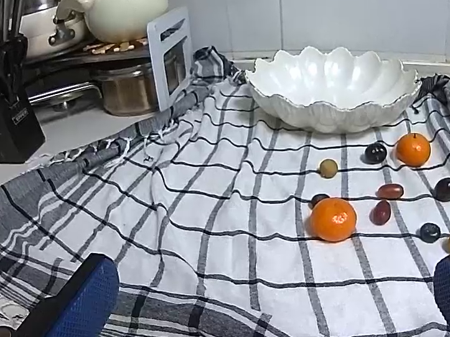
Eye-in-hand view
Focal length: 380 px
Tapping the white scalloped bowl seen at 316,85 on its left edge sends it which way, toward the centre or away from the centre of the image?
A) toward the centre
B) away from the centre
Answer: B
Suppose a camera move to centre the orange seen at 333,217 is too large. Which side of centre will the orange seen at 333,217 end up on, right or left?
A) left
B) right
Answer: A
